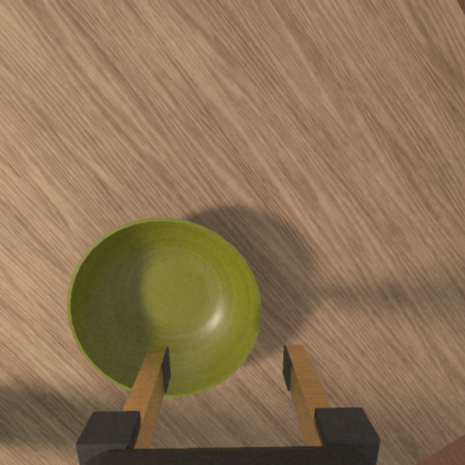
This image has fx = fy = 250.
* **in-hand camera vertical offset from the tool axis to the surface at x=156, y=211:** 0.08 m up.
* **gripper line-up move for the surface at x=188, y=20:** 0.03 m to the left and 0.25 m up.
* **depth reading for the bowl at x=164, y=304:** 0.27 m.
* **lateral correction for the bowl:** Left.
